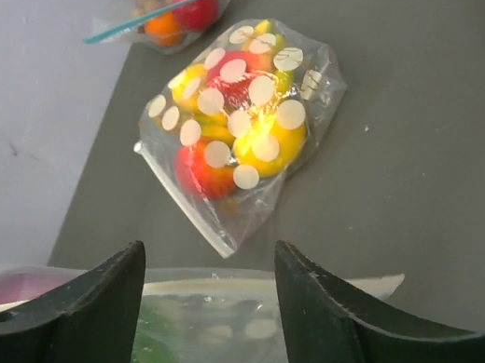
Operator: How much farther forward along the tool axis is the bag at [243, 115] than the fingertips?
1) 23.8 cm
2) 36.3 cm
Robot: 1
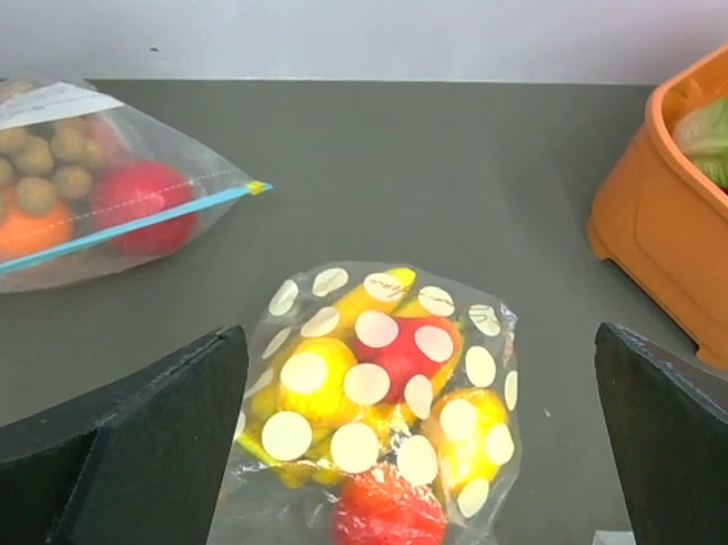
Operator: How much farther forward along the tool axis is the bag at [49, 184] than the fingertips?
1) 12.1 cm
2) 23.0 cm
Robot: 2
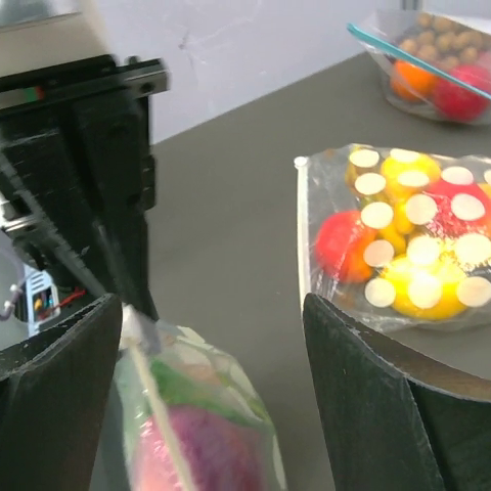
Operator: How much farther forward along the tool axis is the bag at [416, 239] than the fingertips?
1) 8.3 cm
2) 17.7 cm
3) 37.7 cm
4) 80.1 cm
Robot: 2
